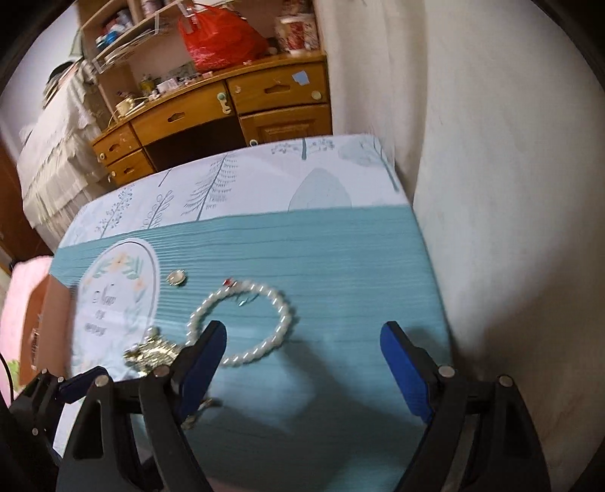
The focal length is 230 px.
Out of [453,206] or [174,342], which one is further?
[174,342]

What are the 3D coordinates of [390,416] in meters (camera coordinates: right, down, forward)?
(0.053, 0.095, 0.110)

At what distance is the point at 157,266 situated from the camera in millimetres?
204

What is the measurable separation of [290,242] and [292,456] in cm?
16.2

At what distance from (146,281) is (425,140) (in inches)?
11.11

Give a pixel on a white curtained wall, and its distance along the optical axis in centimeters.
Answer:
[491,189], 8.3 centimeters

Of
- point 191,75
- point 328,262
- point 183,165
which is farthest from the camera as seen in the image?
point 191,75

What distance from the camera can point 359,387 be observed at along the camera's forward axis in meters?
0.124

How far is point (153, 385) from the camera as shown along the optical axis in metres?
0.059

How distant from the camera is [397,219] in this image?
19.0 cm

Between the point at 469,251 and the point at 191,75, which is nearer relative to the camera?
the point at 469,251

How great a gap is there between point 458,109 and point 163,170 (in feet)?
3.854

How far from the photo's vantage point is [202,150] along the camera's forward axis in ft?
2.721

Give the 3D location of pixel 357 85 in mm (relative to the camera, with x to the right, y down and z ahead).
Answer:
(106, -340, 347)

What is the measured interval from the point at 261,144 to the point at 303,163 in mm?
668

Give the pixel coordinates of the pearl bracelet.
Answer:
(242, 322)

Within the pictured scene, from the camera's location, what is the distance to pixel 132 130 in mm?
690

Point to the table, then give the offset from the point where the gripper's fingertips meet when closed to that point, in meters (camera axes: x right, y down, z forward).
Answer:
[339, 265], offset (0.026, -0.033, 0.045)

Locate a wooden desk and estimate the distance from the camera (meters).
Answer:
(227,110), 0.683 meters

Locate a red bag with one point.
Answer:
(219, 34)

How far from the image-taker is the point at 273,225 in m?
0.207

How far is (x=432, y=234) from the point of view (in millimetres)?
160
